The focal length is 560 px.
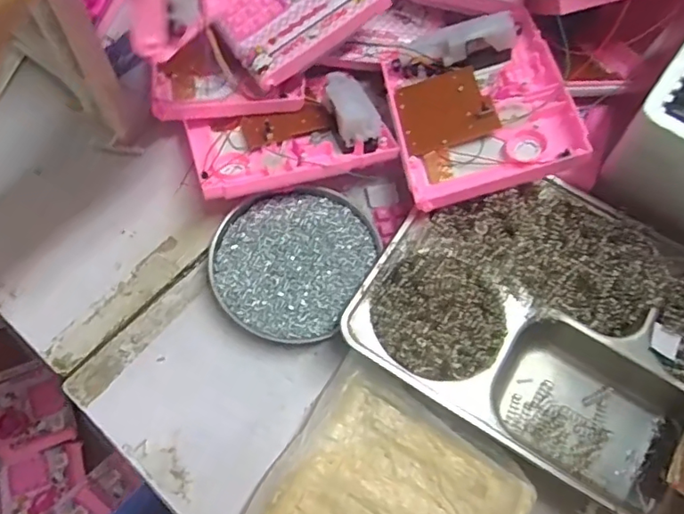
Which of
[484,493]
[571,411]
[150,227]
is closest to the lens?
[484,493]

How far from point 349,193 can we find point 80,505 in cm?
73.4

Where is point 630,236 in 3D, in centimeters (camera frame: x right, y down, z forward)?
(22.9, -1.6, 44.8)

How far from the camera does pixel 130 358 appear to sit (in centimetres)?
43.4

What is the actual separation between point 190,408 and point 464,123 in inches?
12.15

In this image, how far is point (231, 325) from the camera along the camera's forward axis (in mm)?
452

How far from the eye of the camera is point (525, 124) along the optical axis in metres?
0.44

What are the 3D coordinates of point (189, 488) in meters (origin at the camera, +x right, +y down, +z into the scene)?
(-0.107, 0.162, 0.395)

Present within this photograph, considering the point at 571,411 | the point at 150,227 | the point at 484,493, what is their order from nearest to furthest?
the point at 484,493, the point at 571,411, the point at 150,227

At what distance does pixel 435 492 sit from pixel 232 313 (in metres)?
0.19

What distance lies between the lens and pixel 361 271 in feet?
1.47

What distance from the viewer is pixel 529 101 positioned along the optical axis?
45.3 cm

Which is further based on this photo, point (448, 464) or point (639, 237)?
point (639, 237)

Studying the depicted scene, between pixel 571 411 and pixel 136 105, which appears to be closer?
pixel 571 411

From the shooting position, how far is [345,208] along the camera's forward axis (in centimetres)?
48.1

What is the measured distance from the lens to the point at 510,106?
0.46 m

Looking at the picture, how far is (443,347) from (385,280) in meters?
0.06

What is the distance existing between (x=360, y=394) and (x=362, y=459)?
43 mm

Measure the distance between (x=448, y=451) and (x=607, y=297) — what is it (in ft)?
0.56

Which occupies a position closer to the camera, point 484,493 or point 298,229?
point 484,493

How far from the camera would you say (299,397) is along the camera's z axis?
16.76 inches

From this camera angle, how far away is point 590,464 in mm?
411

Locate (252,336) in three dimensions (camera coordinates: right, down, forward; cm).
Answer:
(-7.2, 6.3, 45.0)
